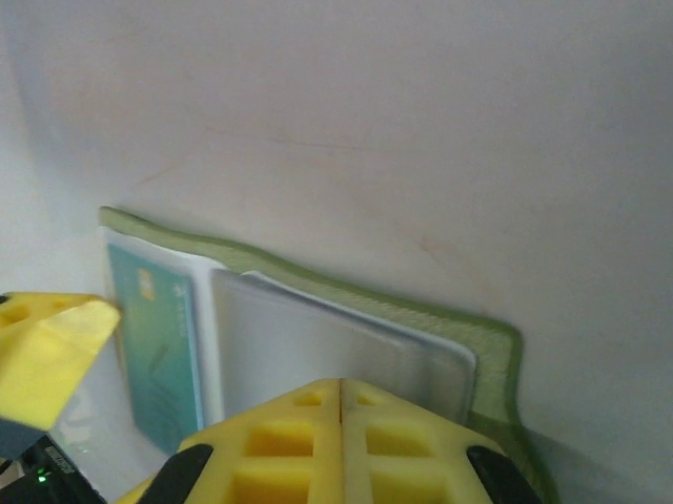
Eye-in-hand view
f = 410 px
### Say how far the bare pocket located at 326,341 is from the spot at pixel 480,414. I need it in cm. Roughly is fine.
Looks like 4 cm.

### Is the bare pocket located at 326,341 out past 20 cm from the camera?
No.

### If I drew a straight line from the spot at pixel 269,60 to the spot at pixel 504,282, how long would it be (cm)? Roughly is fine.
Roughly 7 cm in a straight line.

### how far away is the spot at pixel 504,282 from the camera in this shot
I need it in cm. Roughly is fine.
Looks like 8 cm.

